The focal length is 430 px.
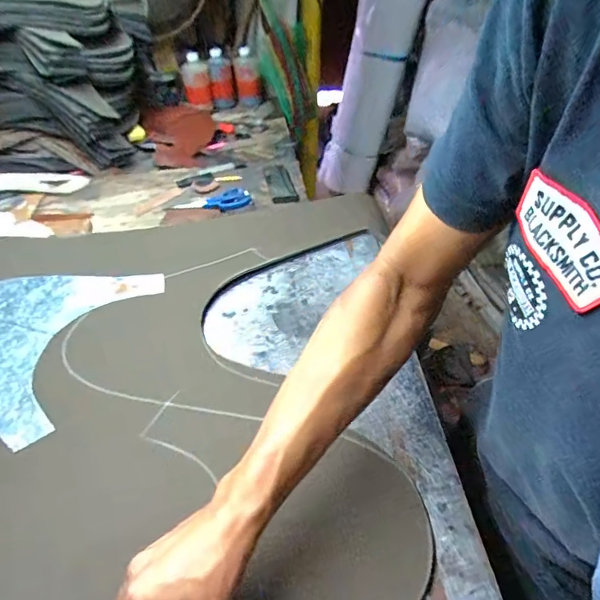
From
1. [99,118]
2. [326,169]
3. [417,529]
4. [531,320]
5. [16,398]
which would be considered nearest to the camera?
[531,320]

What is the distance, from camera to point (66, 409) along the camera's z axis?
20.35 inches

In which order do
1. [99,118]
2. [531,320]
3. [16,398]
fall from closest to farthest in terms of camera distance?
[531,320], [16,398], [99,118]

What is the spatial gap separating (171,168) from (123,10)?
0.345m

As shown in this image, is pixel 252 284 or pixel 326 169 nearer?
pixel 252 284

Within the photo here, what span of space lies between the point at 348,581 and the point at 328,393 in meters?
0.183

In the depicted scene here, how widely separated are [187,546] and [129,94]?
1.042 metres

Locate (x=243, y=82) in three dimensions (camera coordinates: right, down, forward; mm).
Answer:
(-168, -652, 1290)

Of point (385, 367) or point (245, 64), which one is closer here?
point (385, 367)

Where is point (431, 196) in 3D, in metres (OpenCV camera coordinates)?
(0.094, -0.074, 0.307)

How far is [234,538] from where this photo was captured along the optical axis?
31.3 cm

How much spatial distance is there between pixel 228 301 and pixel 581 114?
1.638 ft

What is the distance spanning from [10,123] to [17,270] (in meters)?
0.422

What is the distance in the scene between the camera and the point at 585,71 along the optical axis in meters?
0.205

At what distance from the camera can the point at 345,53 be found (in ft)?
7.459

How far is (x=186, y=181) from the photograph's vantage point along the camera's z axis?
94.7 centimetres

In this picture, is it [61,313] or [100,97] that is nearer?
[61,313]

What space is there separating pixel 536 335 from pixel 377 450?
242 mm

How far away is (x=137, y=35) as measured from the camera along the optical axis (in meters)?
1.028

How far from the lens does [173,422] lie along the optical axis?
50.6 centimetres

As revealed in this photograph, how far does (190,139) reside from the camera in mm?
1068

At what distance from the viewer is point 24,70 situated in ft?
2.774

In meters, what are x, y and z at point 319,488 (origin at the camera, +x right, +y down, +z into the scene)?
(0.020, 0.194, 0.443)
